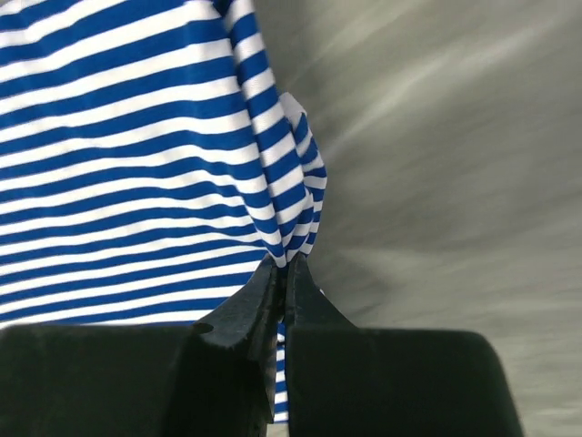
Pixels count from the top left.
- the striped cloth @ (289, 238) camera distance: 13.5 cm
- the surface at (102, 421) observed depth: 2.9 cm
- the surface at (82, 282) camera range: 18.0 cm
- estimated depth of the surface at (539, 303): 15.7 cm
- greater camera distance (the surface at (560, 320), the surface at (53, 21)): The surface at (560, 320)
